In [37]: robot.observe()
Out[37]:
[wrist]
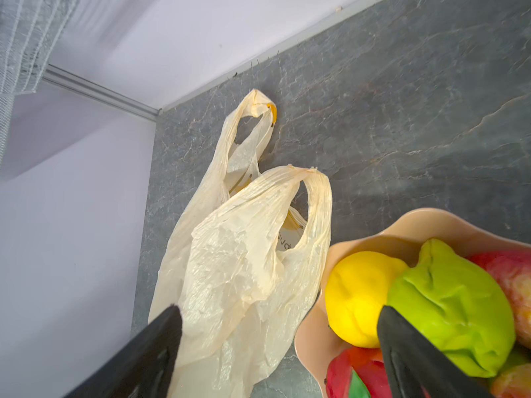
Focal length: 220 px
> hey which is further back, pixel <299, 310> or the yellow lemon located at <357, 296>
Pixel <299, 310> sits farther back.
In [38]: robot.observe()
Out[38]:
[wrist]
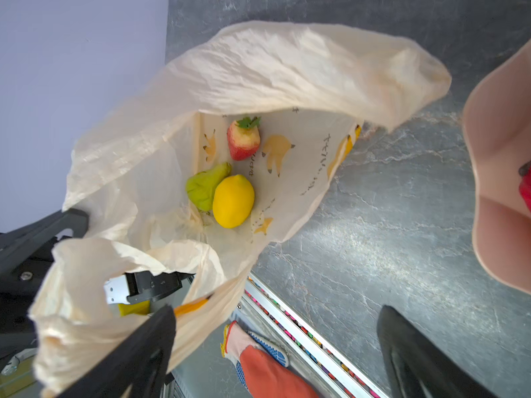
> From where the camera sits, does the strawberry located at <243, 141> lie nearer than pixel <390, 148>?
No
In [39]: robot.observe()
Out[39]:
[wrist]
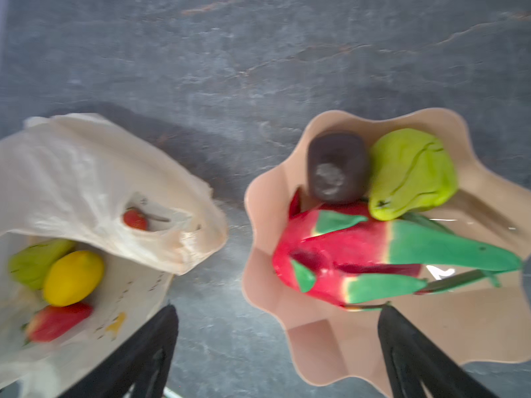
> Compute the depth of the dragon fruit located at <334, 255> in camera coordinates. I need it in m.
Its depth is about 0.172 metres.
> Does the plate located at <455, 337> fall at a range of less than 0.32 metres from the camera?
Yes
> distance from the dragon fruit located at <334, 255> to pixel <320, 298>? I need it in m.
Roughly 0.036 metres in a straight line.
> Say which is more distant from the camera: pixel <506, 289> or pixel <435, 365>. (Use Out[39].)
Pixel <506, 289>, I'd say.
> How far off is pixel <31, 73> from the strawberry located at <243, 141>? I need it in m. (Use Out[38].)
I'd say 0.463 metres.
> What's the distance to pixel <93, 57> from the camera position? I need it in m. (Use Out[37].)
I'd say 0.526 metres.
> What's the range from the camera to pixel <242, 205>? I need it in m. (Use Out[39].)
Pixel <242, 205> sits about 0.305 metres away.
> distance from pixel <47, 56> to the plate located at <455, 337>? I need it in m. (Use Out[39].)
Close to 0.696 metres.
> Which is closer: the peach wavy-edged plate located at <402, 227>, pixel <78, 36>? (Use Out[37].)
The peach wavy-edged plate located at <402, 227>, by the look of it.
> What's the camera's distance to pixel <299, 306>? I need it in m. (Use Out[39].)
It's roughly 0.251 metres from the lens.
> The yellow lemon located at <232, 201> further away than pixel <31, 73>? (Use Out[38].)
No
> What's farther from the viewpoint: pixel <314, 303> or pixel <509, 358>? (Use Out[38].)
My answer is pixel <314, 303>.
